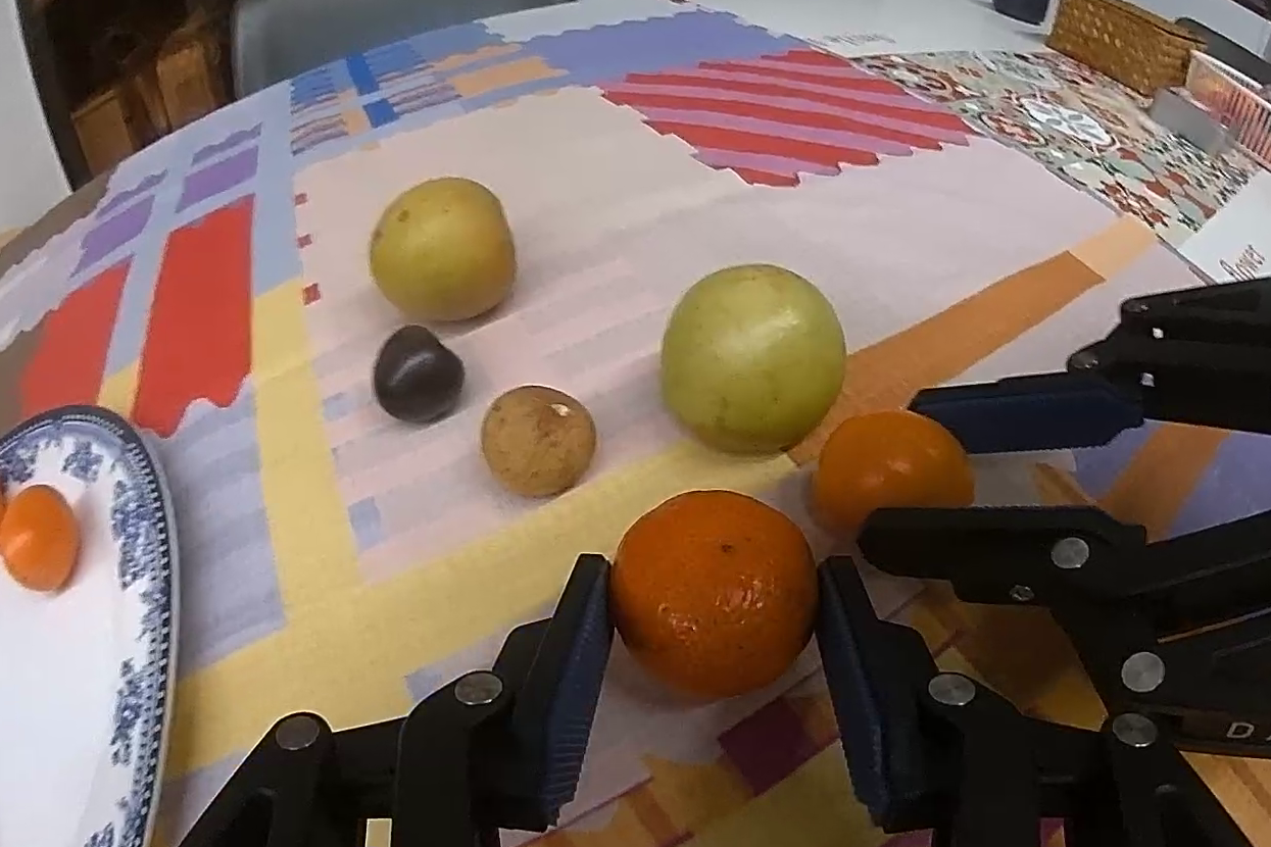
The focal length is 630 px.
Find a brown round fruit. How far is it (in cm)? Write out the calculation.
Position in the image: (536, 440)
Endpoints: (480, 442), (597, 442)
Size in pixels = 597 − 480 = 117 px
Real size ≈ 2.9 cm
Depth = focal length × real size / size in pixels = 630 × 2.9 / 117 = 15.6 cm
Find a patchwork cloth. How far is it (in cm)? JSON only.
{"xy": [926, 210], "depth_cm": 26.7}
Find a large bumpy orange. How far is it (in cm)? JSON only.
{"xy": [715, 593], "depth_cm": 10.3}
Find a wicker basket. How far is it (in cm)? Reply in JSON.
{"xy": [1125, 37], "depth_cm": 52.1}
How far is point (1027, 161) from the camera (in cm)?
32.1
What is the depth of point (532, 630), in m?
0.095
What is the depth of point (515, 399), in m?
0.146
